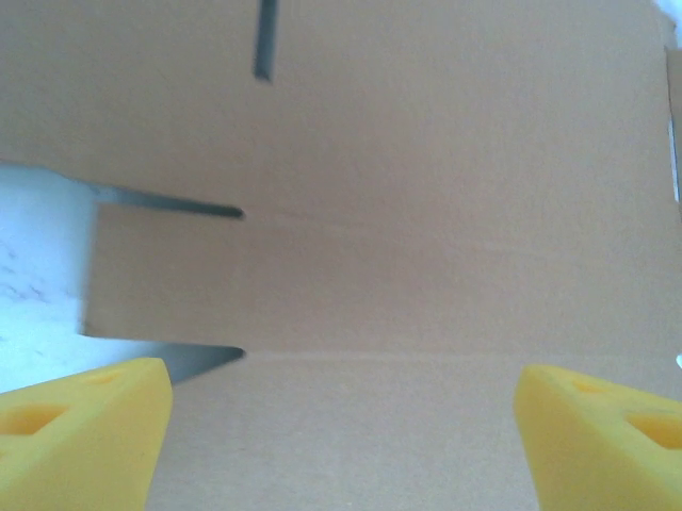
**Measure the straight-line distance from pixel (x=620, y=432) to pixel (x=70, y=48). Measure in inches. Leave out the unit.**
7.6

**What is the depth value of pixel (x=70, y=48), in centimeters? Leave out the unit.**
14.9

